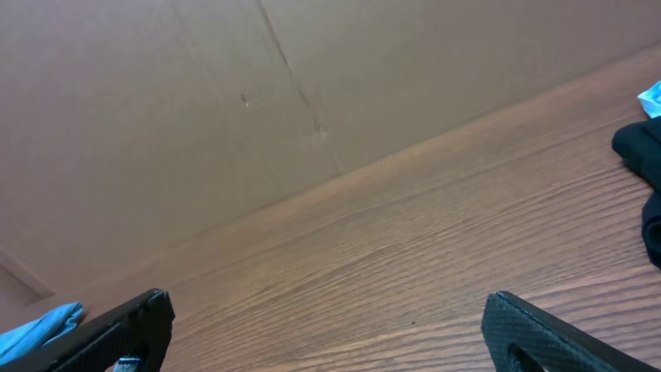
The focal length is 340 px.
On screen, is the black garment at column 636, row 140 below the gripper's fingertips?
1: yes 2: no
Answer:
2
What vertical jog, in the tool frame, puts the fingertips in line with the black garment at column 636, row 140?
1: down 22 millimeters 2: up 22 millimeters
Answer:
1
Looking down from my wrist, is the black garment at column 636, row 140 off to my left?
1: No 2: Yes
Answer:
1
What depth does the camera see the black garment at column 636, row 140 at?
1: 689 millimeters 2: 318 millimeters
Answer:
2
